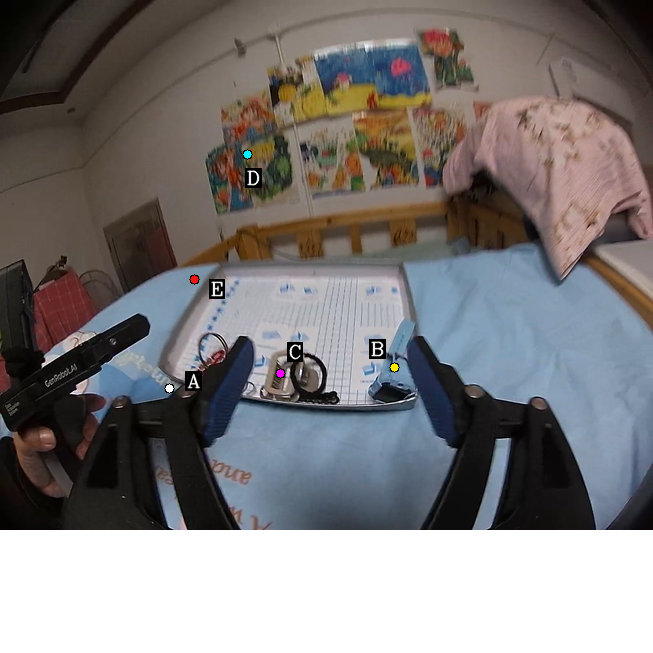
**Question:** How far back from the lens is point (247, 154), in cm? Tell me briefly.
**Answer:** About 114.4 cm from the camera.

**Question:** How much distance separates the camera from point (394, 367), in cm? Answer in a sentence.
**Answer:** It's roughly 24.9 cm from the lens.

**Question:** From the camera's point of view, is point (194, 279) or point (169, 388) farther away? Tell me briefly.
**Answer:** Probably point (194, 279).

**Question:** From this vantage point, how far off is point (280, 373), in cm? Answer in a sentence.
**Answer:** Its depth is about 27.4 cm.

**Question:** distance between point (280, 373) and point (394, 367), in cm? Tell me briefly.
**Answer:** About 13.0 cm apart.

